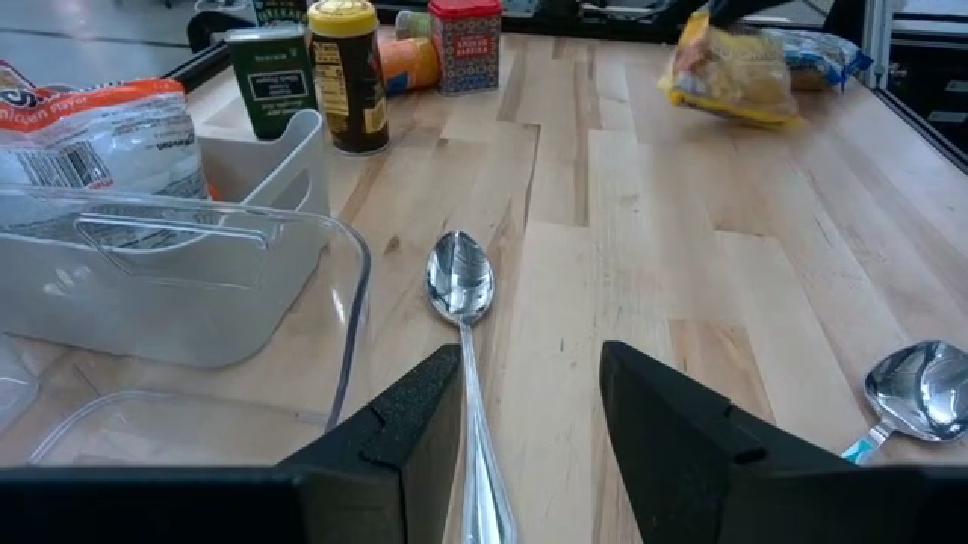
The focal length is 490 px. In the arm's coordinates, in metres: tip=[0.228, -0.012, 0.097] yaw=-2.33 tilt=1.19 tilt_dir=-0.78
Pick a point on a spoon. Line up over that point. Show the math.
Spoon: pixel (915, 384)
Spot straight below the gripper: below the image
Offset right in the image: about 0.191 m
Offset up in the image: about 0.066 m
Image right, in the arm's axes = (cos(yaw), sin(yaw)) = (cos(-2.33), sin(-2.33)) = (-0.688, -0.725)
Image up, in the arm's axes = (-sin(yaw), cos(yaw)) = (0.725, -0.688)
Move = offset right * image right + offset up * image up = 0.191 * (-0.688, -0.725) + 0.066 * (0.725, -0.688) = (-0.084, -0.184) m
New position = tip + move = (0.228, -0.012) + (-0.084, -0.184) = (0.144, -0.196) m
Length of the move = sqrt((-0.084)^2 + (-0.184)^2) = 0.202 m
Lined up before moving (within 0.02 m)? 0.202 >= 0.02, so no
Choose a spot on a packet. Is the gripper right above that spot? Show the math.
Packet: pixel (728, 76)
Spot straight below the gripper: below the image
Offset right in the image: about 0.209 m
Offset up in the image: about 0.379 m
Image right, in the arm's axes = (cos(yaw), sin(yaw)) = (cos(-2.33), sin(-2.33)) = (-0.688, -0.725)
Image up, in the arm's axes = (-sin(yaw), cos(yaw)) = (0.725, -0.688)
Move = offset right * image right + offset up * image up = 0.209 * (-0.688, -0.725) + 0.379 * (0.725, -0.688) = (0.131, -0.412) m
New position = tip + move = (0.228, -0.012) + (0.131, -0.412) = (0.359, -0.424) m
Length of the move = sqrt(0.131^2 + (-0.412)^2) = 0.432 m
Lined up (within 0.02 m)? 0.432 >= 0.02, so no
